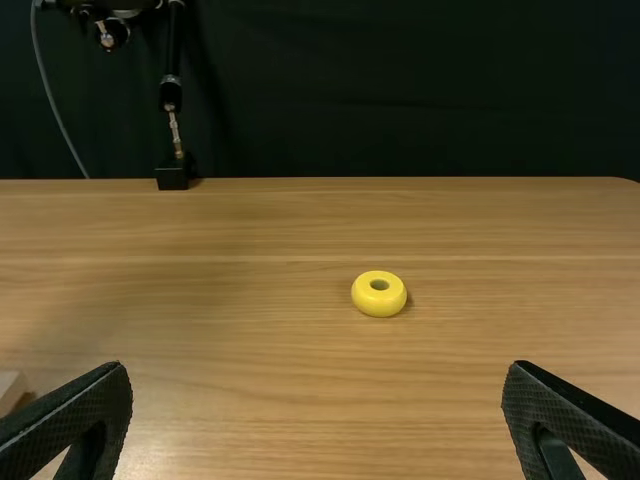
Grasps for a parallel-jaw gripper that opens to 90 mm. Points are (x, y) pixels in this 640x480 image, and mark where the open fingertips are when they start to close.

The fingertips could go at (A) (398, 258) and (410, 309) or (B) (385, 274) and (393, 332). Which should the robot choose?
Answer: B

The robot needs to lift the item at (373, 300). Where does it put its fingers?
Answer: [[340, 295], [417, 304]]

